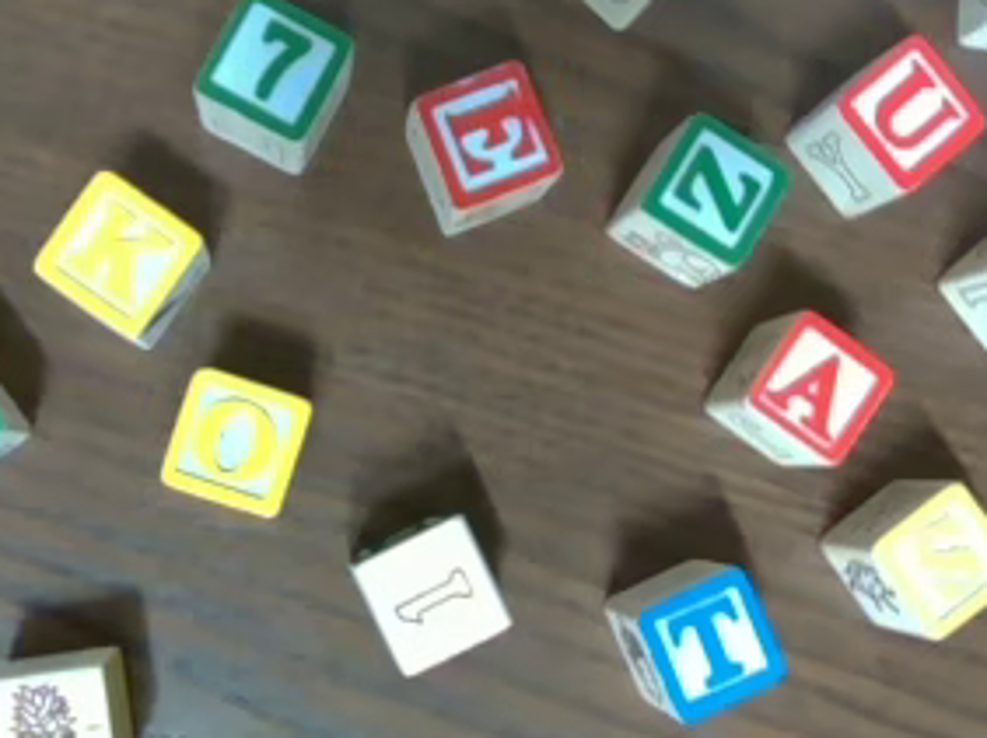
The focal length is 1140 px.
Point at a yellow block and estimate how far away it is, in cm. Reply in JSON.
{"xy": [946, 564], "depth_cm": 28.5}
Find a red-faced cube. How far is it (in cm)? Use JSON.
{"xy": [481, 138], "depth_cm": 27.8}
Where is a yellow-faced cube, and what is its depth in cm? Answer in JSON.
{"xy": [239, 431], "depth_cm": 27.3}
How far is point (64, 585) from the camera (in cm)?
30.0
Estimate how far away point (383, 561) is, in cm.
27.5
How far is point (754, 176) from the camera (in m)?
0.283
